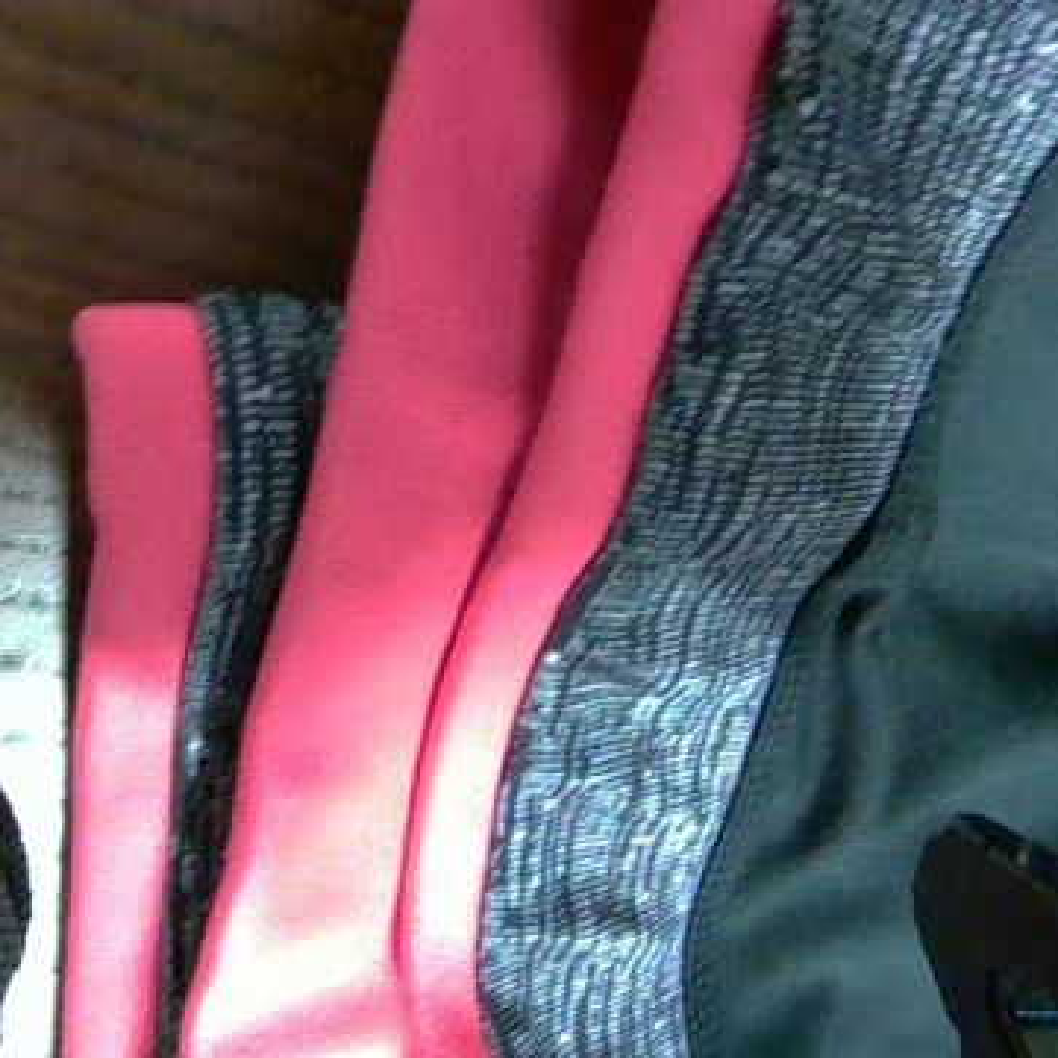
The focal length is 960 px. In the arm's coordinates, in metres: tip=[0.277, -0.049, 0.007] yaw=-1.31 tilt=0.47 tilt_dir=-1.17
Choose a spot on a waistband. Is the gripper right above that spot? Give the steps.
Waistband: at (498, 589)
Spot straight below the gripper: (465, 868)
Gap right in the picture ≈ 0.001 m
Gap up in the picture ≈ 0.032 m
Picture right, in the arm's axes = (cos(yaw), sin(yaw)) = (cos(-1.31), sin(-1.31)) = (0.258, -0.966)
Picture up, in the arm's axes = (-sin(yaw), cos(yaw)) = (0.966, 0.258)
Move = gap right * picture right + gap up * picture up = 0.001 * (0.258, -0.966) + 0.032 * (0.966, 0.258) = (0.031, 0.007) m
Goal = tip + move = (0.277, -0.049) + (0.031, 0.007) = (0.308, -0.042) m
Length of the move = sqrt(0.031^2 + 0.007^2) = 0.032 m
Lined up (within 0.02 m)? 0.032 >= 0.02, so no
